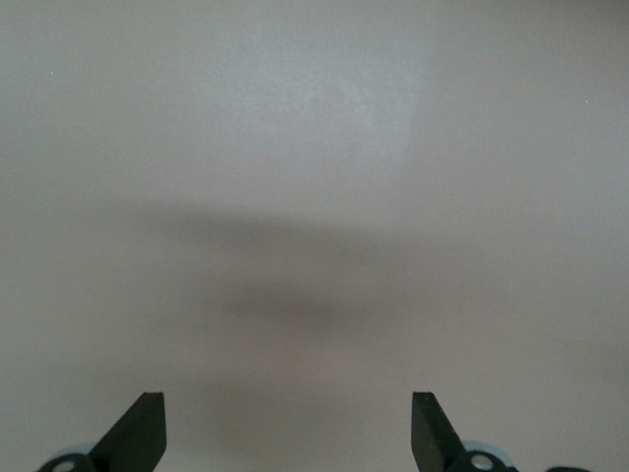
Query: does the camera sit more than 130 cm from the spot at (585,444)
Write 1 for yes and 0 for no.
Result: 0
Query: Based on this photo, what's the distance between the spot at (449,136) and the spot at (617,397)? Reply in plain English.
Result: About 40 cm.
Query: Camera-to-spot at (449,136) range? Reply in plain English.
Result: The camera is 46 cm from the spot at (449,136).
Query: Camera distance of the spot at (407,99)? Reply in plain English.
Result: Its depth is about 45 cm.
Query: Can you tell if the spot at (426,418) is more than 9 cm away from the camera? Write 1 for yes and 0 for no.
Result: 1
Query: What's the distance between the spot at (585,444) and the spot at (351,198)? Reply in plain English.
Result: Roughly 44 cm in a straight line.
